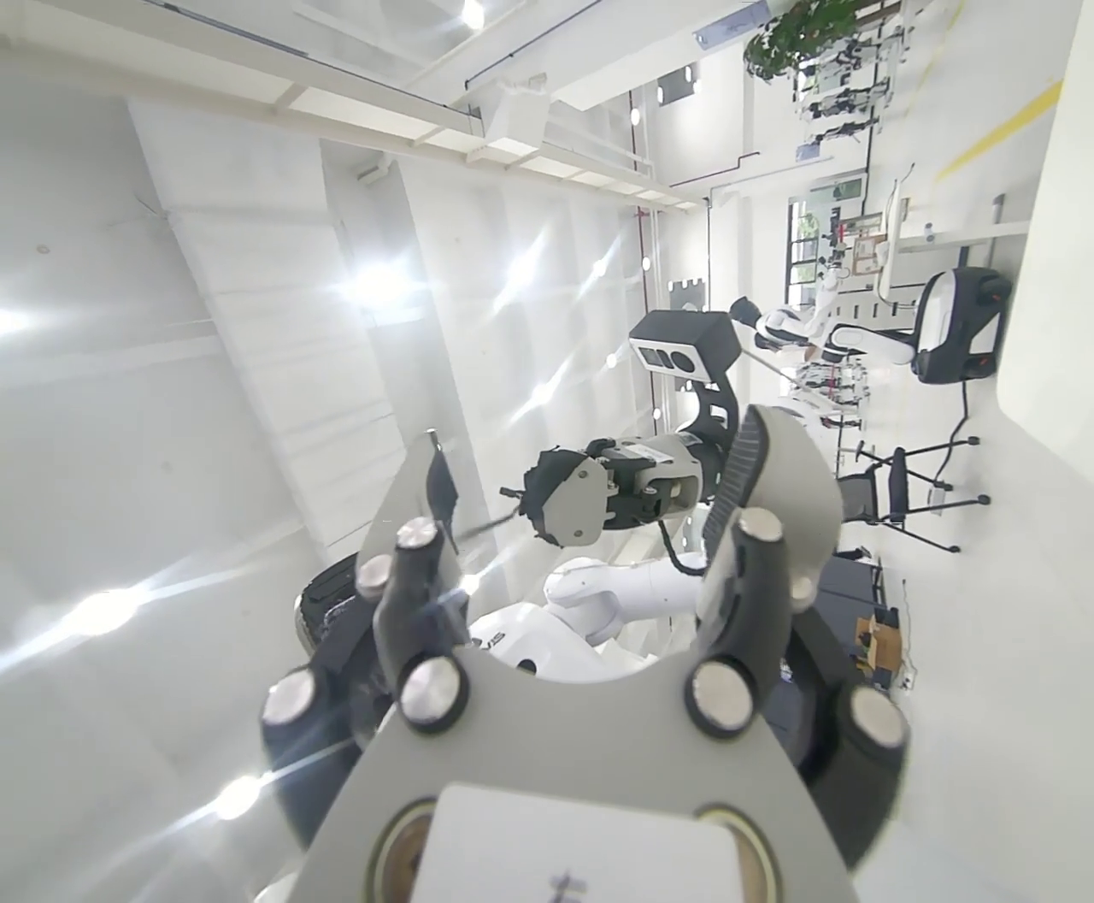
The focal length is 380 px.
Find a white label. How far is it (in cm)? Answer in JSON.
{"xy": [496, 845], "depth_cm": 4.9}
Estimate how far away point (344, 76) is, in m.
2.27
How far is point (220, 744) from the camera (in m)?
2.80
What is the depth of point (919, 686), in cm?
277.8
